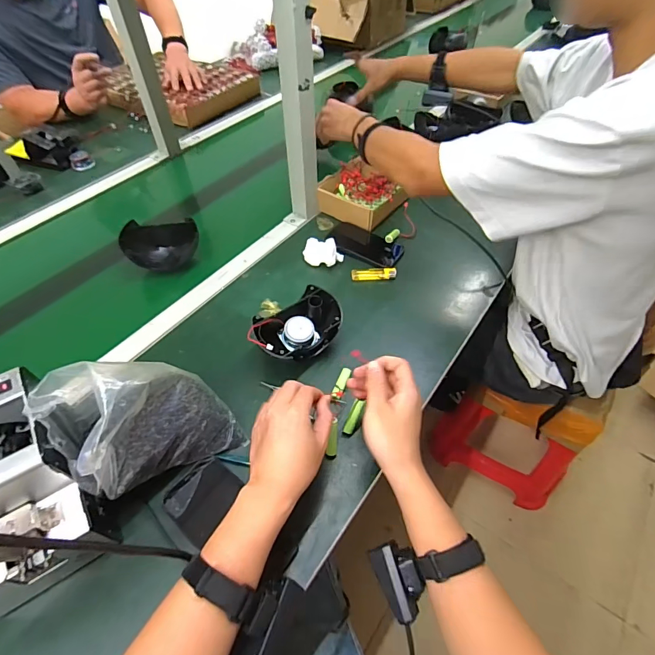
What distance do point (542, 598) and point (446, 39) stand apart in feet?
5.668

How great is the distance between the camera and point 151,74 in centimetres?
85.8

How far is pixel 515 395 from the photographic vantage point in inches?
31.52

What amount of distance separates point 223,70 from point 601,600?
1.795 meters

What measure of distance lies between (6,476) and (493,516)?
3.765 ft

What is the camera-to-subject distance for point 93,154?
38.59 inches

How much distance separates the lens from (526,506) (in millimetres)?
1119

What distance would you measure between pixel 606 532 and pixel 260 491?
3.814ft

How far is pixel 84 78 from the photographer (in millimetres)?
963

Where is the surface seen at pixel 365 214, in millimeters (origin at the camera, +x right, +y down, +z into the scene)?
(74, -222, 772)

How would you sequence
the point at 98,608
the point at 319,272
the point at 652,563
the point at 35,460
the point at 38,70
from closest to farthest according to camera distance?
the point at 35,460 < the point at 98,608 < the point at 319,272 < the point at 652,563 < the point at 38,70

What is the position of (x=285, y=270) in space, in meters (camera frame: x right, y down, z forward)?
(-0.077, -0.105, 0.721)

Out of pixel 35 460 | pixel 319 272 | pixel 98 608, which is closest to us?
pixel 35 460

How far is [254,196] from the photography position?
3.467 feet

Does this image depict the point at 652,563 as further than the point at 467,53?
Yes

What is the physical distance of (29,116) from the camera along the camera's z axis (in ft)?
3.513

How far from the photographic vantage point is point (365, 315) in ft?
2.141

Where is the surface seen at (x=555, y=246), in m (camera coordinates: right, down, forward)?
(0.364, -0.130, 0.625)

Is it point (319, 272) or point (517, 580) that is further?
point (517, 580)

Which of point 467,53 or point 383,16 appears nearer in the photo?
point 467,53

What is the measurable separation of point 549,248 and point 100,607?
2.509ft

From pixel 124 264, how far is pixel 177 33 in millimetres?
828

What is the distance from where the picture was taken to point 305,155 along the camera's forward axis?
28.33 inches
